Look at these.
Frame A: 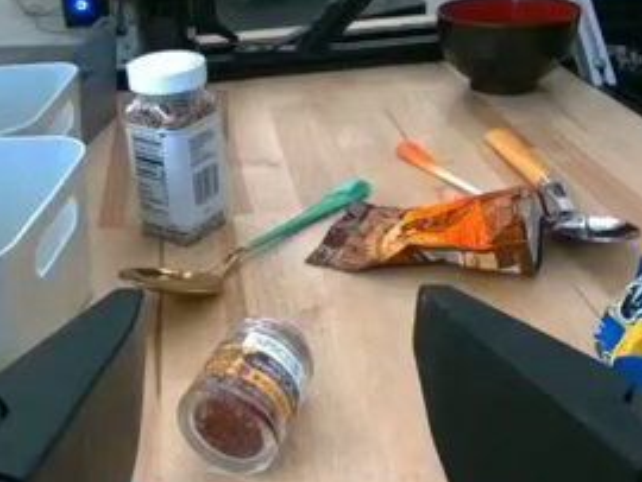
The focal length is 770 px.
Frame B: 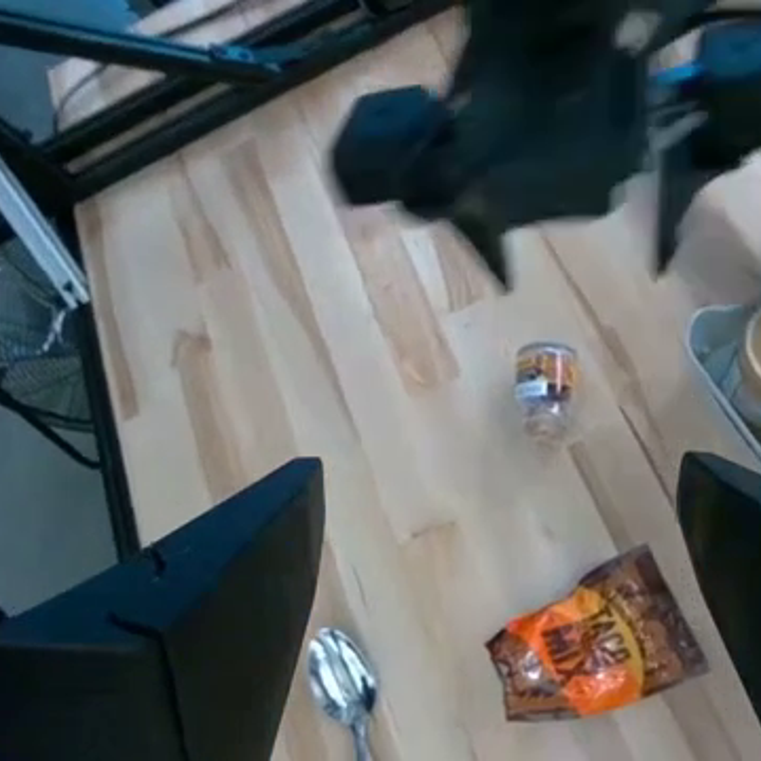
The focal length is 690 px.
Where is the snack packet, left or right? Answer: right
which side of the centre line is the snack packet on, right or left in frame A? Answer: right
